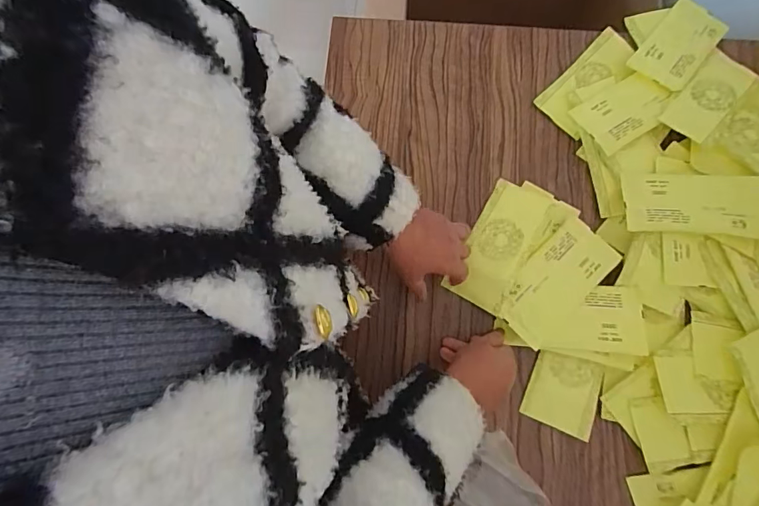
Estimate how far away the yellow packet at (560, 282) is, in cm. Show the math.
Endpoints: (597, 235), (510, 328)
Real size ≈ 16.9 cm
Size in pixels = √((597 - 510)² + (328 - 235)²) = 127 px
Focal length ≈ 440 px
Distance from the camera = focal length × real size / size in pixels = 440 × 16.9 / 127 = 58.6 cm
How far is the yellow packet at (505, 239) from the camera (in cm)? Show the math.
Endpoints: (533, 185), (469, 302)
Real size ≈ 18.3 cm
Size in pixels = √((533 - 469)² + (302 - 185)²) = 133 px
Distance from the camera = focal length × real size / size in pixels = 440 × 18.3 / 133 = 60.5 cm
